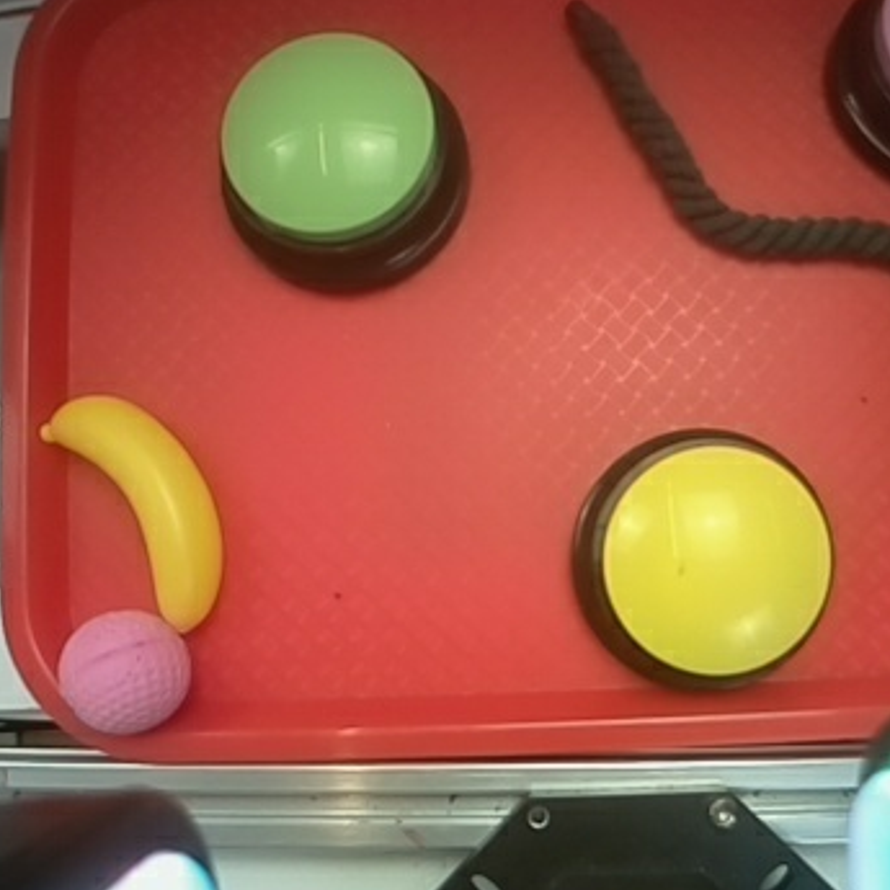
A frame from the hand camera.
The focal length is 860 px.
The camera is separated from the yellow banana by 28.4 centimeters.
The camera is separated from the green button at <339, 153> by 27.3 centimeters.
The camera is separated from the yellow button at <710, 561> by 26.2 centimeters.
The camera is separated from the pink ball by 27.1 centimeters.
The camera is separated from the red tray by 29.4 centimeters.
